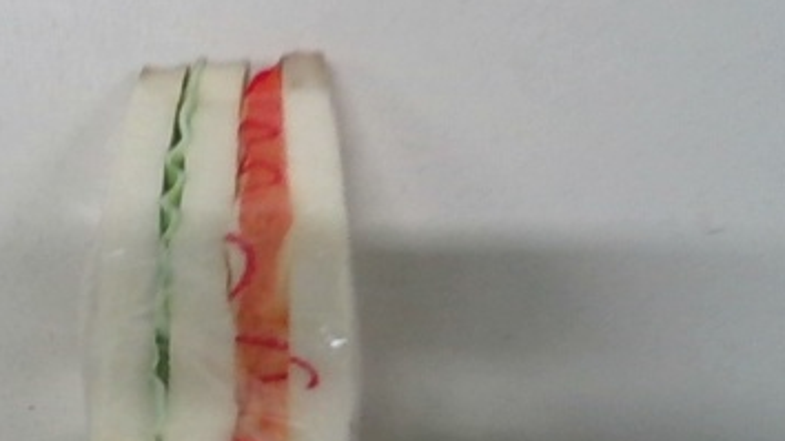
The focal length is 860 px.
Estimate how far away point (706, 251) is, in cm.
22.3
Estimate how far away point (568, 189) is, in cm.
22.0
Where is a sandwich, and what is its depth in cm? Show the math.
Position in the image: (218, 417)
Endpoints: (89, 412), (358, 412)
Span in the image = 358 - 89 = 269 px
Real span ≈ 4.8 cm
Depth = focal length × real span / span in the image = 860 × 4.8 / 269 = 15.3 cm
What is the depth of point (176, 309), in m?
0.161
